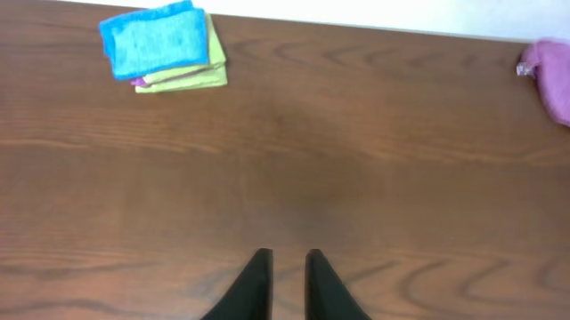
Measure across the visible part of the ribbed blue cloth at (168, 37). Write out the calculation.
Actual size ≈ 17.3 cm
Edges: (105, 50), (206, 30)
Size in pixels = sqrt((206 - 105)^2 + (50 - 30)^2) = 103 px
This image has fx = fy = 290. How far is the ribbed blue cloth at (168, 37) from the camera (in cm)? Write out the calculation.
Depth = focal length * actual size / size in pixels = 290 * 17.3 / 103 = 48.7 cm
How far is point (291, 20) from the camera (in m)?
0.661
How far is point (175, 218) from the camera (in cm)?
44.2
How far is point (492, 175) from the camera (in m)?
0.537
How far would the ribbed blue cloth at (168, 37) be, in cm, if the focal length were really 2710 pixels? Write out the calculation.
Depth = focal length * actual size / size in pixels = 2710 * 17.3 / 103 = 455.2 cm
